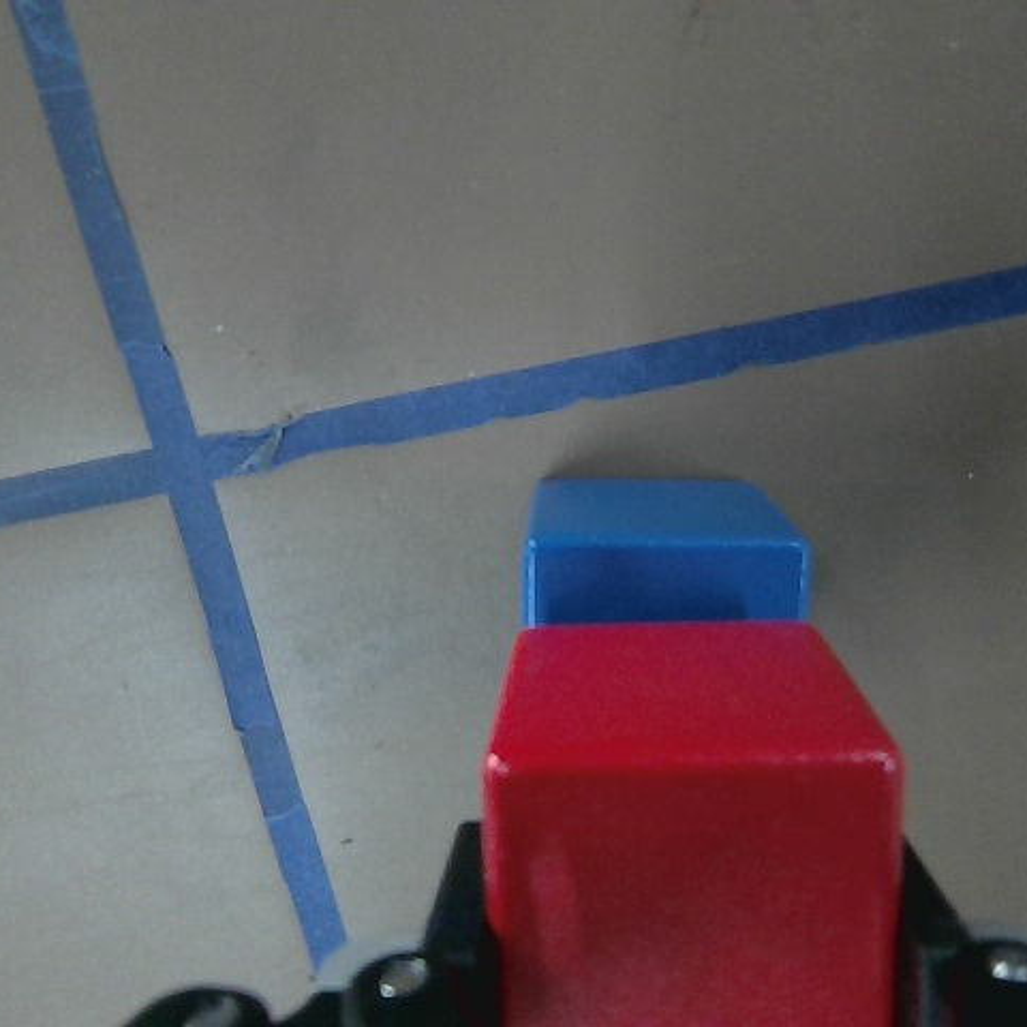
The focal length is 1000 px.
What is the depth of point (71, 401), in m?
0.21
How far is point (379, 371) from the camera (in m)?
0.21
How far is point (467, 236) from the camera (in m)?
0.20
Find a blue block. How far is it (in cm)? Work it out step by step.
Pixel: (664, 561)
Edge pixels: (525, 553), (809, 553)
Apparent size = 809 − 525 = 284 px
Real size ≈ 4.8 cm
Depth = focal length × real size / apparent size = 1000 × 4.8 / 284 = 16.9 cm
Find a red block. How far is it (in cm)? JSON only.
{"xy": [694, 790], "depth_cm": 12.5}
